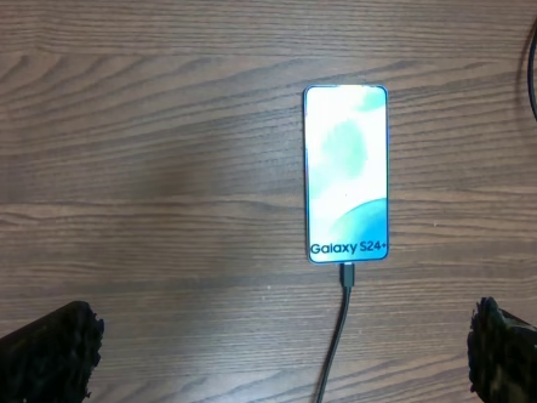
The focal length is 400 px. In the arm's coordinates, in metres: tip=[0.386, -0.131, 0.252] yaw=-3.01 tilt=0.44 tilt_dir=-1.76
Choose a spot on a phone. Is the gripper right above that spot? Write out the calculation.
Phone: pixel (346, 109)
Going straight down, the gripper lands at: (244, 212)
Error right in the picture ≈ 0.087 m
Error up in the picture ≈ 0.091 m
Picture right, in the arm's axes = (cos(yaw), sin(yaw)) = (cos(-3.01), sin(-3.01)) = (-0.991, -0.131)
Picture up, in the arm's axes = (-sin(yaw), cos(yaw)) = (0.131, -0.991)
Move = error right × picture right + error up × picture up = 0.087 × (-0.991, -0.131) + 0.091 × (0.131, -0.991) = (-0.074, -0.102) m
Target = tip + move = (0.386, -0.131) + (-0.074, -0.102) = (0.312, -0.233) m
Length of the move = √((-0.074)² + (-0.102)²) = 0.126 m
Lined up (within 0.02 m)? 0.126 ≥ 0.02, so no
